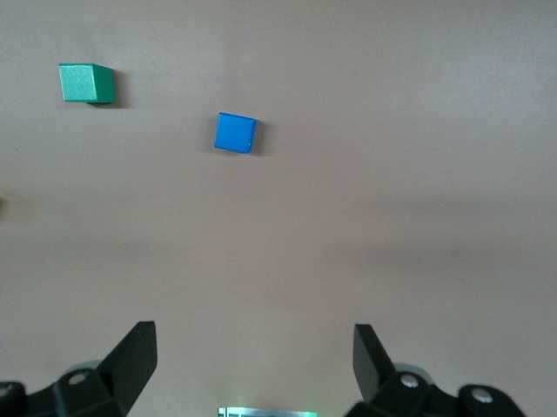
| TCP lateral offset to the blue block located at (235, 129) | left by 0.049 metres |
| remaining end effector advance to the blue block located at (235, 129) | 0.323 metres |
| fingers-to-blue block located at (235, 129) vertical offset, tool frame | up by 0.135 metres |
